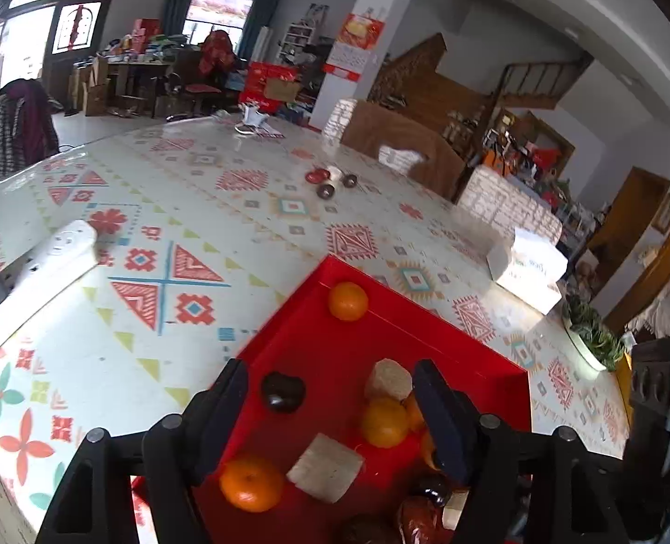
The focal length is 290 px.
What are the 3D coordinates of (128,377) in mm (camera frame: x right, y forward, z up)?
(-135, 142, -67)

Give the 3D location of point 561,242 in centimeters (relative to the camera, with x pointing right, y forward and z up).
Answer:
(312.8, 303.6, 46.0)

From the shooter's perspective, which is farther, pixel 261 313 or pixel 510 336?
pixel 510 336

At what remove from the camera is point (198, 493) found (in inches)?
4.18

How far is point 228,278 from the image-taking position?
240 mm

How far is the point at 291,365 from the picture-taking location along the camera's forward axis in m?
0.196

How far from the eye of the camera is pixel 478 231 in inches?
23.61

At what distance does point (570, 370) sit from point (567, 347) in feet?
0.213

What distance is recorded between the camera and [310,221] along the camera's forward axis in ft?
1.173

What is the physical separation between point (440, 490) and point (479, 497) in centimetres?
12.8

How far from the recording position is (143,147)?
0.385 m

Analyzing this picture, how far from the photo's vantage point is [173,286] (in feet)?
0.692

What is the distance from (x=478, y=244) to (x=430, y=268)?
0.232 metres

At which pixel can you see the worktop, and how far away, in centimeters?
(145, 261), 21.8 centimeters

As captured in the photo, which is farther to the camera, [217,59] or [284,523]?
[217,59]

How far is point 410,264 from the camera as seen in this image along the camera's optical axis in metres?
0.366

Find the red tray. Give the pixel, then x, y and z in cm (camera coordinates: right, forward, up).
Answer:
[426, 327], at (8.3, 25.0, -5.0)

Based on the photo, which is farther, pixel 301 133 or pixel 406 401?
pixel 301 133

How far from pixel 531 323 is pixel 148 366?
498 millimetres
